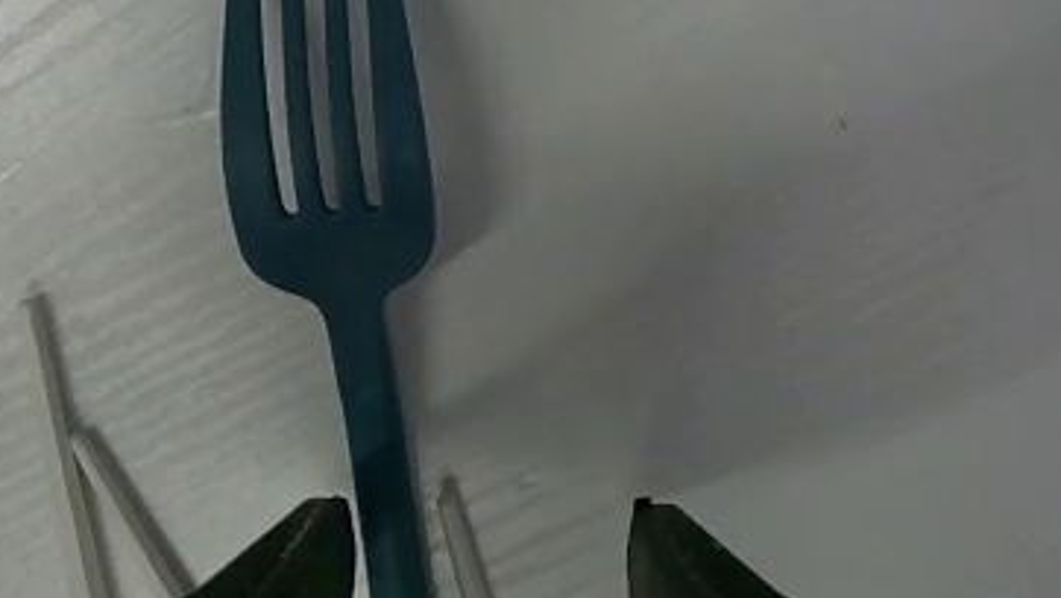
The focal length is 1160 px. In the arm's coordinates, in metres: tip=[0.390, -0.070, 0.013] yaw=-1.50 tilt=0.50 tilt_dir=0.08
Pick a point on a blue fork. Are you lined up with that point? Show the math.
Blue fork: pixel (341, 253)
Where the gripper would land: (486, 494)
Gap right in the picture ≈ -0.018 m
Gap up in the picture ≈ 0.035 m
Picture right, in the arm's axes = (cos(yaw), sin(yaw)) = (cos(-1.50), sin(-1.50)) = (0.071, -0.997)
Picture up, in the arm's axes = (-sin(yaw), cos(yaw)) = (0.997, 0.071)
Move = gap right × picture right + gap up × picture up = -0.018 × (0.071, -0.997) + 0.035 × (0.997, 0.071) = (0.034, 0.020) m
New position = tip + move = (0.390, -0.070) + (0.034, 0.020) = (0.424, -0.050) m
Length of the move = √(0.034² + 0.020²) = 0.039 m
Lined up (within 0.02 m)? 0.039 ≥ 0.02, so no
